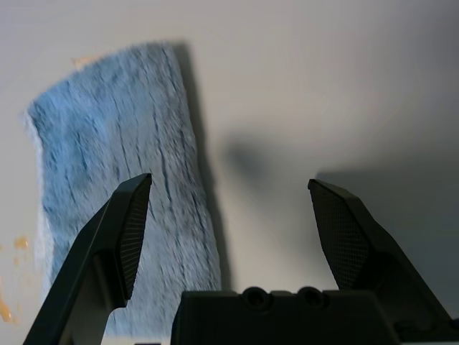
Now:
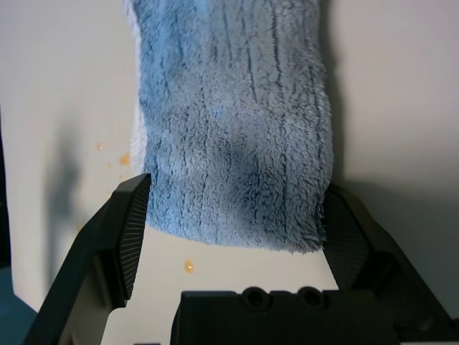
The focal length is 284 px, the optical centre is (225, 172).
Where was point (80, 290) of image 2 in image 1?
on the gripper
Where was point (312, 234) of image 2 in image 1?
hidden
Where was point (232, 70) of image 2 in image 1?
hidden
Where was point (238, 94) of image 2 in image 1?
hidden
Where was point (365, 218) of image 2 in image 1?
on the gripper
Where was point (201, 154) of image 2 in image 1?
hidden
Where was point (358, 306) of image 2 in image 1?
on the gripper
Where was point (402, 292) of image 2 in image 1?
on the gripper
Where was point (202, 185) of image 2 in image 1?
hidden
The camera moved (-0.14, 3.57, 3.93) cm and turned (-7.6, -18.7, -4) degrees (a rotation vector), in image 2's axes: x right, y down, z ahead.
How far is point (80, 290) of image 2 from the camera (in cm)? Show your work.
In image 1: it moves with the camera, so can't triangulate
Depth by eye ≈ 6.7 cm
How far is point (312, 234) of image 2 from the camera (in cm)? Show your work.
In image 1: hidden, so can't triangulate
Depth by eye ≈ 11.6 cm
